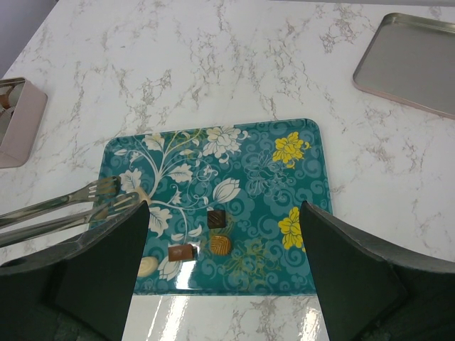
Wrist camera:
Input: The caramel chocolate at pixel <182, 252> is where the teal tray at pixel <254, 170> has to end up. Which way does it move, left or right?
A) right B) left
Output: B
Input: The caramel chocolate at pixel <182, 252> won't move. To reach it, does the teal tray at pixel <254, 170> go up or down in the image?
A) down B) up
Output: A
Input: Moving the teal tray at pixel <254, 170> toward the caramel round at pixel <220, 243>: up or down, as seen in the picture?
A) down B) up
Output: A
